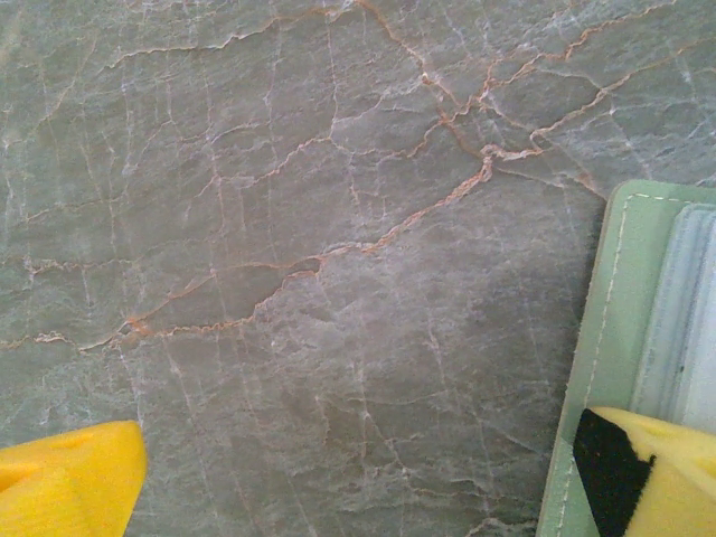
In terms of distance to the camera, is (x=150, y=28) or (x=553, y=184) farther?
(x=150, y=28)

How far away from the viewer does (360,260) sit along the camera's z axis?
12.3 centimetres

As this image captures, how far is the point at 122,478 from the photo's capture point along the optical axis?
0.285ft

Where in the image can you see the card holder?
(604, 358)

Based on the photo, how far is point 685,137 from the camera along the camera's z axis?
9.9 cm

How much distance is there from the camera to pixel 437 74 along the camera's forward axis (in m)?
0.121

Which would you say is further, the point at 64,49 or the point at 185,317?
the point at 64,49

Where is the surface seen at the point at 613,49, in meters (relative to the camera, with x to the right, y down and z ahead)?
(0.064, -0.054, 0.106)

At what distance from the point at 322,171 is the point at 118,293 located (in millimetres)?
85

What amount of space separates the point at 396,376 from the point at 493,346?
0.026 meters

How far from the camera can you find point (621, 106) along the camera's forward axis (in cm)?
10.4

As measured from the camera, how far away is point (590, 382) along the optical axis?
0.101 meters

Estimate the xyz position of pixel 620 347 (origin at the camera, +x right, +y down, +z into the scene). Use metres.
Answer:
(0.061, 0.018, 0.099)

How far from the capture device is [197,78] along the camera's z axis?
150 mm

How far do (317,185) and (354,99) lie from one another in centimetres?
2.7

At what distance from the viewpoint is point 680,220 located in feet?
0.320

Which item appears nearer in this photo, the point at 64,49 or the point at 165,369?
the point at 165,369

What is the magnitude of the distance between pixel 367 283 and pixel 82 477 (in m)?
0.076
